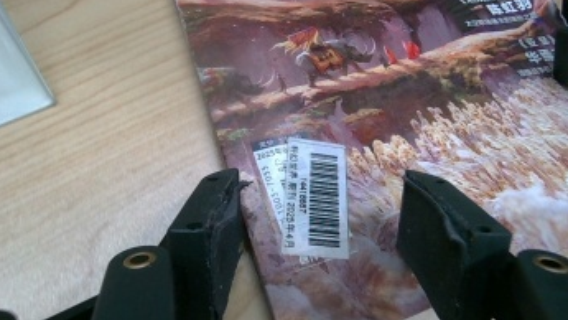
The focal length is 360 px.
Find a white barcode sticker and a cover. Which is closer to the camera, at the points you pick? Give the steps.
White barcode sticker: at (313, 223), depth ≈ 9.4 cm
Cover: at (389, 68), depth ≈ 14.4 cm
Comparison: 9.4 < 14.4
Closer: white barcode sticker
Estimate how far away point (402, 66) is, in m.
0.15
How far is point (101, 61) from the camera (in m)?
0.13
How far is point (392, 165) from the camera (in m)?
0.11
